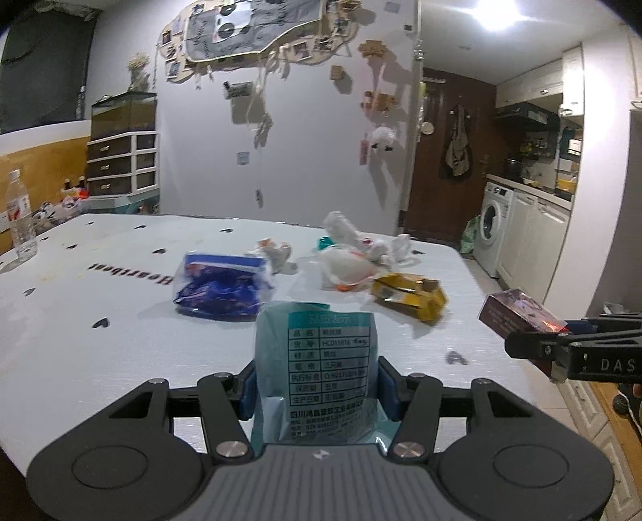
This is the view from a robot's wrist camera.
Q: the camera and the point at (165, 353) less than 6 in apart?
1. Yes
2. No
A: 2
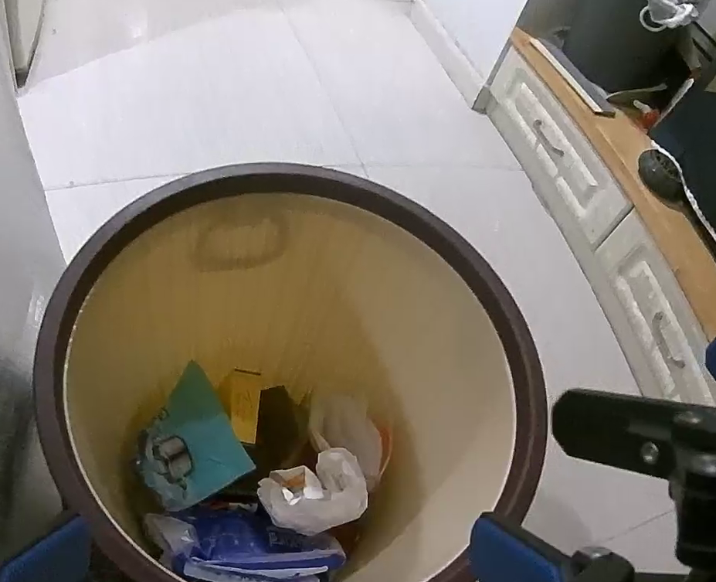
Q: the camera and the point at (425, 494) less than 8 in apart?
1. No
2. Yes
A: 1
